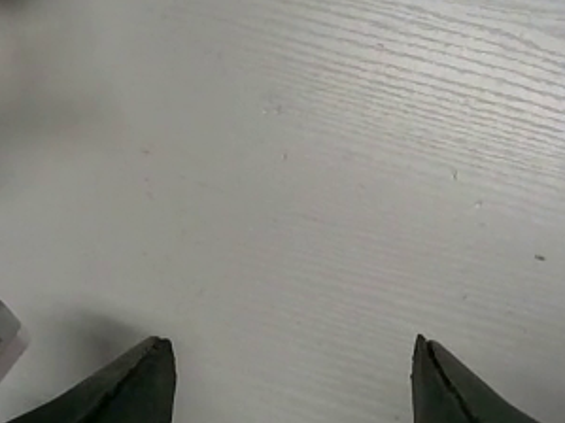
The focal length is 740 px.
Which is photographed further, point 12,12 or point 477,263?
point 12,12

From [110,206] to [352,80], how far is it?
0.145 m

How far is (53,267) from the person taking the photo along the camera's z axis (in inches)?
16.22

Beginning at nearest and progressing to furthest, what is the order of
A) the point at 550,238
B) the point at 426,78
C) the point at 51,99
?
the point at 550,238, the point at 426,78, the point at 51,99

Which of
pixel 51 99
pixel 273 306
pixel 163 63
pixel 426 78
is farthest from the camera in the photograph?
pixel 51 99

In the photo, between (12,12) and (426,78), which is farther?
(12,12)

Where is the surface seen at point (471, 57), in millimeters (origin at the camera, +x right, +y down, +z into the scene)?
(83, -67, 326)

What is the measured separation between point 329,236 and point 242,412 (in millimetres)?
100

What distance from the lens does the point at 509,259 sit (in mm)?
319

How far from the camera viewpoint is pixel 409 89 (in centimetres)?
33.7

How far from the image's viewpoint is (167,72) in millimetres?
385

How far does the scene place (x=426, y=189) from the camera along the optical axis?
0.333 m

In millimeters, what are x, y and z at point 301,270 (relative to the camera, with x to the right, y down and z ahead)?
(9, 29, 356)

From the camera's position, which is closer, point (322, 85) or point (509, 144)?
point (509, 144)

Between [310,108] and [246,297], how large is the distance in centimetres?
9.7

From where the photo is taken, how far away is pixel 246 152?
0.368 metres

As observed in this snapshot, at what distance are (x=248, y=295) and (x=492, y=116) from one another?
5.65 inches

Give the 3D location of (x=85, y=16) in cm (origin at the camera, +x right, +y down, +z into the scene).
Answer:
(-10.3, -10.2, 40.4)

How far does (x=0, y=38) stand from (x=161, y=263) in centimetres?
15.9

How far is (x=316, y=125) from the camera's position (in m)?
0.354

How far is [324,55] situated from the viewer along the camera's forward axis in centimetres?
35.2

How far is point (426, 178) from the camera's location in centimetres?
33.3

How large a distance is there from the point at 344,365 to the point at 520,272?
93mm
